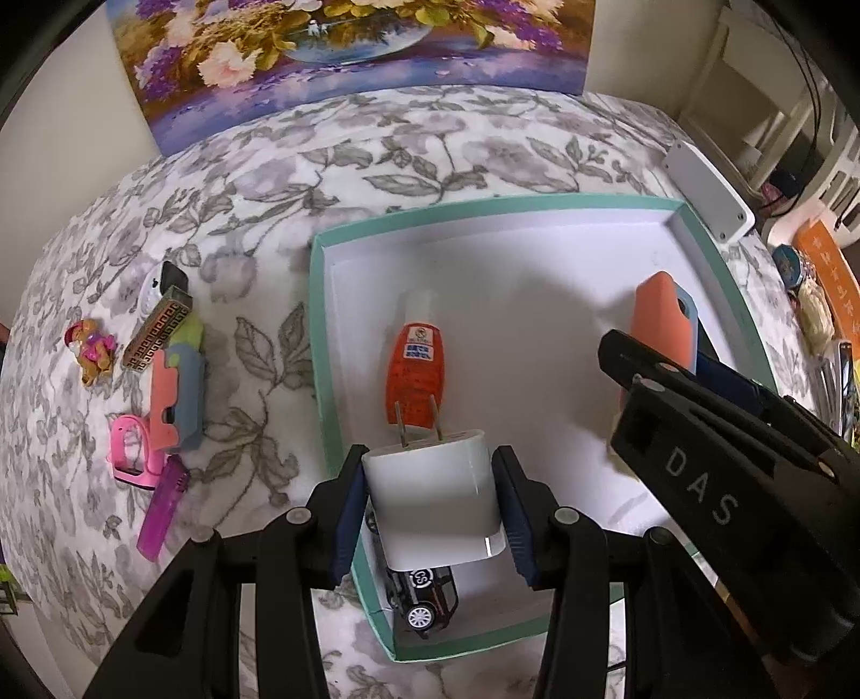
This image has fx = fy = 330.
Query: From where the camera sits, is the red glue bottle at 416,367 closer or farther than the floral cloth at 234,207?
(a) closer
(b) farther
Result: a
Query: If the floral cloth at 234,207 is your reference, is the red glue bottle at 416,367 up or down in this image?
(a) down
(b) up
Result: a
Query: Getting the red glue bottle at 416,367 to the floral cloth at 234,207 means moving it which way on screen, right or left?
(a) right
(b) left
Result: b
